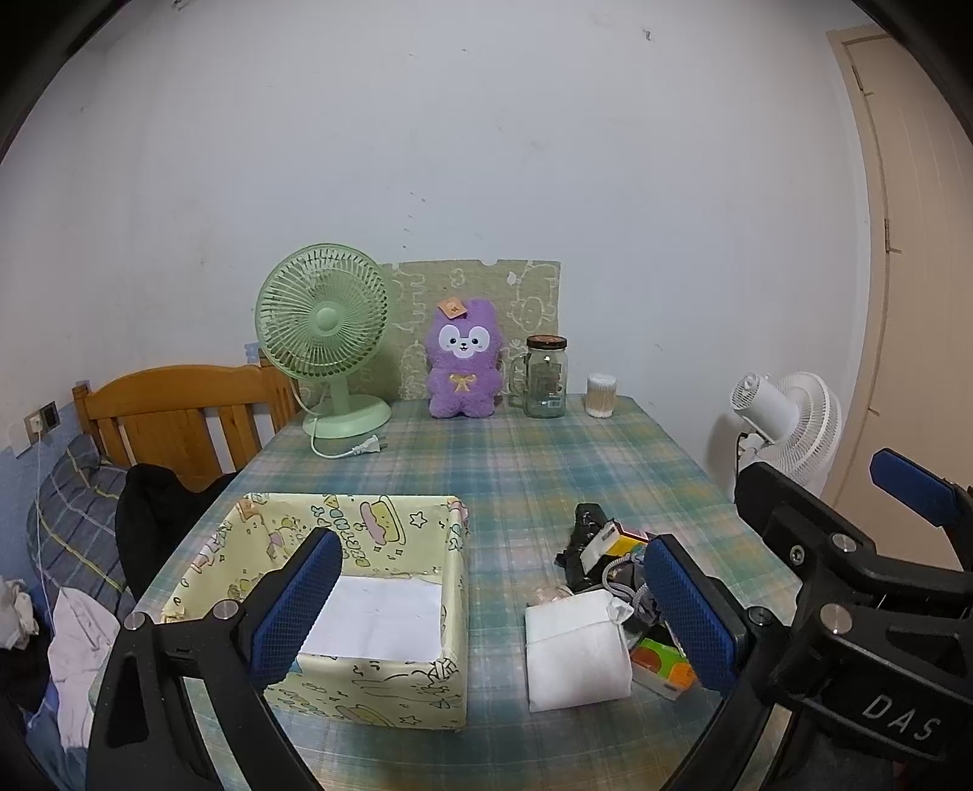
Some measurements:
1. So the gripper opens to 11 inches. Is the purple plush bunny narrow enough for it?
yep
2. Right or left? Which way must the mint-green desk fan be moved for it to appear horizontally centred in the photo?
right
